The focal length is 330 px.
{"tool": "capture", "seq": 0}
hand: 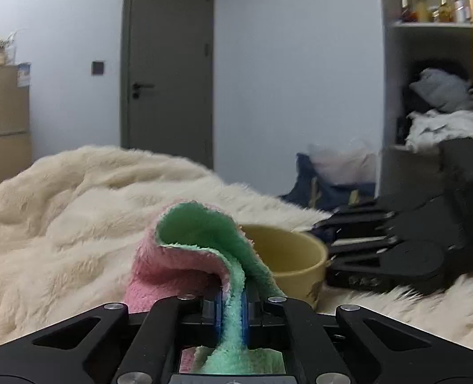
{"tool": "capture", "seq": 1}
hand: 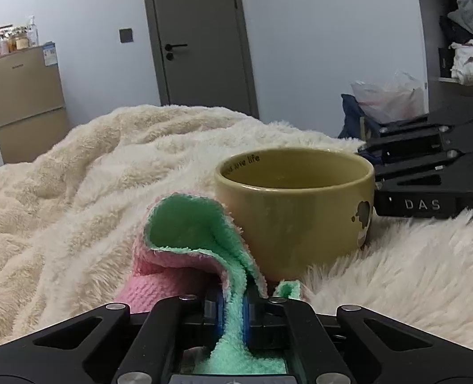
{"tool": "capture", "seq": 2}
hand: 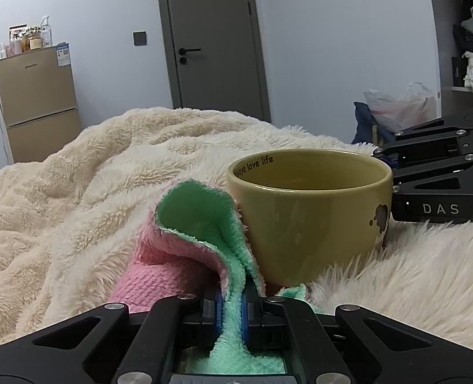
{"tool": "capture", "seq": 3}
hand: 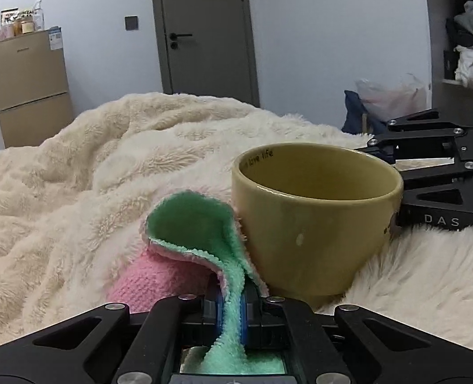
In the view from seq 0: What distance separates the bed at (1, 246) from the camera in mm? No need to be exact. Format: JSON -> {"result_mm": 582}
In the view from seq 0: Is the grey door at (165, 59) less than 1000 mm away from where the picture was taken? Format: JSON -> {"result": false}
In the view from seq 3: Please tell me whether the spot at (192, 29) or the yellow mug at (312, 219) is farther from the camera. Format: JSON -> {"result": "spot at (192, 29)"}
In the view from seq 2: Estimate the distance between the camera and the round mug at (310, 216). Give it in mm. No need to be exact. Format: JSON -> {"result_mm": 138}
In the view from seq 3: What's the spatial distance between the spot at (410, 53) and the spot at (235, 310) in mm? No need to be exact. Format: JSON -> {"result_mm": 1738}
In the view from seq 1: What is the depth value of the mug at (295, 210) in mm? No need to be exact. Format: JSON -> {"result_mm": 140}
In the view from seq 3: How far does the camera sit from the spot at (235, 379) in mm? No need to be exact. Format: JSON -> {"result_mm": 60}
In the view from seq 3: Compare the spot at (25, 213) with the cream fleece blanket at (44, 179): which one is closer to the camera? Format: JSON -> {"result": "spot at (25, 213)"}
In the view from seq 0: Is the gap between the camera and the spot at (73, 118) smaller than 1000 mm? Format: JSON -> {"result": false}
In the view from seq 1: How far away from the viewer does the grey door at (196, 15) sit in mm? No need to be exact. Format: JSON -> {"result_mm": 2109}
